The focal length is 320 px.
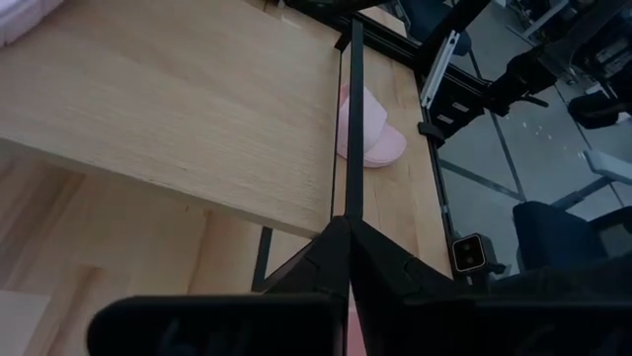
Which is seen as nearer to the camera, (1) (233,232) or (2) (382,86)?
(1) (233,232)

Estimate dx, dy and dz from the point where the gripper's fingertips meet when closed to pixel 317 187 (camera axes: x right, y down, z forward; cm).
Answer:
(-1.1, -1.5, 10.4)

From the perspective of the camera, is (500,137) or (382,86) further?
(500,137)

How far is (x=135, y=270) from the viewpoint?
0.889ft

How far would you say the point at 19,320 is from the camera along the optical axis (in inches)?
8.80

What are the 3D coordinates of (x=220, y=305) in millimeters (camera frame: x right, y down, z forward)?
(-11, 14, 35)

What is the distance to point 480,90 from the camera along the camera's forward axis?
0.764m

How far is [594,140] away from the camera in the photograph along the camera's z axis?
382.6 centimetres

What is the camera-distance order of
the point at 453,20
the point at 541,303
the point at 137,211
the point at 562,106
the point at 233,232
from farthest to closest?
the point at 562,106, the point at 453,20, the point at 233,232, the point at 137,211, the point at 541,303

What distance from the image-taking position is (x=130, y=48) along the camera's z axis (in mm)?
198

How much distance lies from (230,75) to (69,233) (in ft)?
0.620

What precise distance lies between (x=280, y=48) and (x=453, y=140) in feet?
7.567

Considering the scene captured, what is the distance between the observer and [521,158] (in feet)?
8.862

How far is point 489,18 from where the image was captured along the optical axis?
4.051 metres

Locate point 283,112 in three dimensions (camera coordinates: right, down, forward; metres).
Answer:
(-0.025, -0.050, 0.234)

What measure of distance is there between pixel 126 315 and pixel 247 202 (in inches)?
5.89

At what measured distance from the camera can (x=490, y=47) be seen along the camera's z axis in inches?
137.54

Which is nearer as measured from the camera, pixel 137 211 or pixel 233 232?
pixel 137 211

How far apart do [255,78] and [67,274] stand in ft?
0.694

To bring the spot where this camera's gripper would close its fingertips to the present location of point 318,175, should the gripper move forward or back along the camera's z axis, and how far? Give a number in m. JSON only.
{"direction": "forward", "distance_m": 0.109}

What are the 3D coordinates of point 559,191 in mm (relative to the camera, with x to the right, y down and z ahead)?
(2073, 90, 2721)

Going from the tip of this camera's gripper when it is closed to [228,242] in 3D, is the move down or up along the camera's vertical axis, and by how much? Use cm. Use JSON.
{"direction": "down", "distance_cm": 4.3}

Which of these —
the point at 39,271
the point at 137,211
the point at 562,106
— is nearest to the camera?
the point at 39,271

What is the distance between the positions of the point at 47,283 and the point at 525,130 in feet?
11.903

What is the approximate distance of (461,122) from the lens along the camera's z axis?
2.636ft

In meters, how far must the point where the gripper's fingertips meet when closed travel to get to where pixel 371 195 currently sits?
0.345

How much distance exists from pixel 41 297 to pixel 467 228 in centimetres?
198.4
